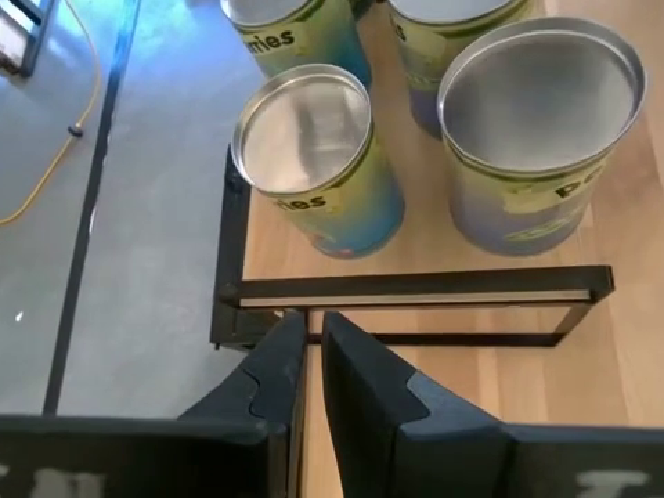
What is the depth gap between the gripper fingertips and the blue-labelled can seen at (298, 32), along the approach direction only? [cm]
17.2 centimeters
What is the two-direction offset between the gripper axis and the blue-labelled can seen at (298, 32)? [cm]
Right by 0.5 centimeters / up by 8.6 centimeters
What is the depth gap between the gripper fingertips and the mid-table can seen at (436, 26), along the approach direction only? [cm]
12.4 centimeters
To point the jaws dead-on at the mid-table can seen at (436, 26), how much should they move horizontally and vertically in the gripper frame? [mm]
Right by 64 millimeters / up by 83 millimeters
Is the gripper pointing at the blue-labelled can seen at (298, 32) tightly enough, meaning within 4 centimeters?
Nope
